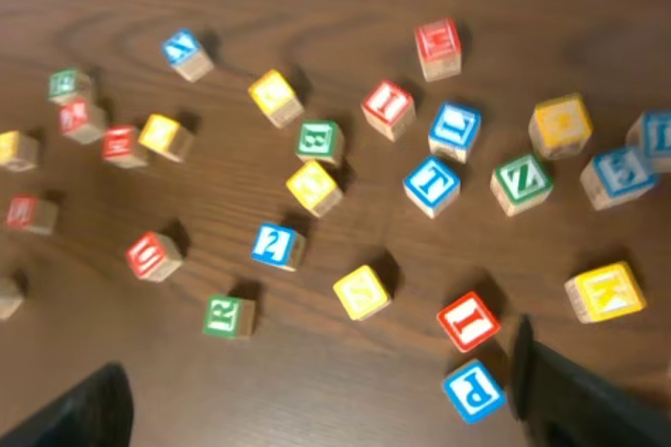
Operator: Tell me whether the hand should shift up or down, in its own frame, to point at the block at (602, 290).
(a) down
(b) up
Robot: (a) down
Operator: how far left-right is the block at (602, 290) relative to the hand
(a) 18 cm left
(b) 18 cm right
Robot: (b) 18 cm right
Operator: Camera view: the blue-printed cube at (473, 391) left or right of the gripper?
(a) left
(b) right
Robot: (b) right
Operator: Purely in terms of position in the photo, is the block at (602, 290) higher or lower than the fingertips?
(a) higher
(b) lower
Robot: (a) higher
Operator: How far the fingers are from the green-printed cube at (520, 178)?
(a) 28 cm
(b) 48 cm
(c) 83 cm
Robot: (a) 28 cm
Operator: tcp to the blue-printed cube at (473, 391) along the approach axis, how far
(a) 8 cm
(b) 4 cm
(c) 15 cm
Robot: (c) 15 cm
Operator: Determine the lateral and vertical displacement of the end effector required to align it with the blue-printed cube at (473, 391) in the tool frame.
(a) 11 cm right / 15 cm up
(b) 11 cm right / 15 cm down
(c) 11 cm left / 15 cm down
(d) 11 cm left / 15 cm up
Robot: (b) 11 cm right / 15 cm down
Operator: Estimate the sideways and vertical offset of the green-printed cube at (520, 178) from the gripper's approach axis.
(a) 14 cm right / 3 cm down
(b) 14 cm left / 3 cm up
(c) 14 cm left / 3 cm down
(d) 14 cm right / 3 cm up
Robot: (a) 14 cm right / 3 cm down
